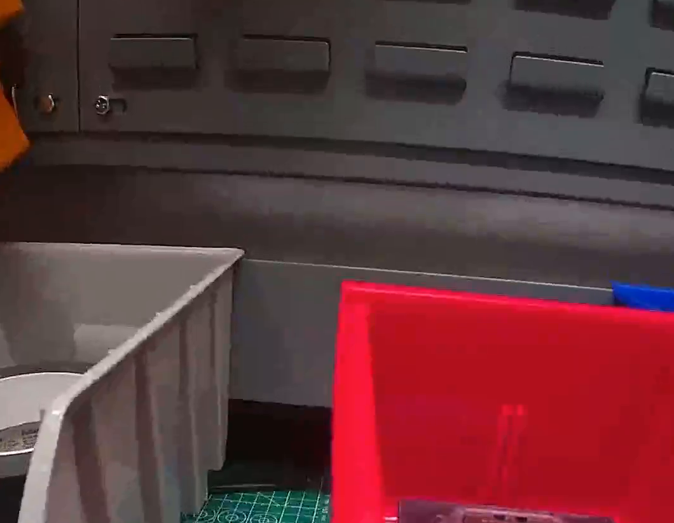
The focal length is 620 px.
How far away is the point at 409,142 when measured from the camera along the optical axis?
35.3 centimetres

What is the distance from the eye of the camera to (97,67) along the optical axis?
1.192 feet

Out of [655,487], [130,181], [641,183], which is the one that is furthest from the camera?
[130,181]

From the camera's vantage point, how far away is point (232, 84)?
0.357 meters

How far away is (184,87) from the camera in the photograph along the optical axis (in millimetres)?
360

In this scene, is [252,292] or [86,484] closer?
[86,484]

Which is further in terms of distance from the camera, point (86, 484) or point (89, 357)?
point (89, 357)

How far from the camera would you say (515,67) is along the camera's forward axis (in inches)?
13.31

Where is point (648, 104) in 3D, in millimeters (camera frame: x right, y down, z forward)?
(168, -88, 336)

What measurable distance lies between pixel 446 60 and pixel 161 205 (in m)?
0.181

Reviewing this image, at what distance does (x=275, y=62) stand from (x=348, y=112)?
47 millimetres

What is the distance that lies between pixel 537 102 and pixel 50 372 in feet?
0.945

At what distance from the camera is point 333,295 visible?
0.337 meters

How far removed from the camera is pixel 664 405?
6.48 inches

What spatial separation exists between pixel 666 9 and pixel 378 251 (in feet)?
0.662

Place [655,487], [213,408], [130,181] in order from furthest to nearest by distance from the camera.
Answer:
[130,181], [213,408], [655,487]

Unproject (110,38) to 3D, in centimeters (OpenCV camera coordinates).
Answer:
(-12.6, -12.8, 36.0)

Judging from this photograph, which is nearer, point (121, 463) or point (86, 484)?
point (86, 484)

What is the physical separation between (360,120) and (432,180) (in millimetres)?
51

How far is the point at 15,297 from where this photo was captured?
0.344 m

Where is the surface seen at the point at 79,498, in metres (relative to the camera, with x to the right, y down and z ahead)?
(-0.078, 0.068, 0.173)

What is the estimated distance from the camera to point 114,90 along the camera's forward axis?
365mm

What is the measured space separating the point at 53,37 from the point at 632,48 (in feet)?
1.050
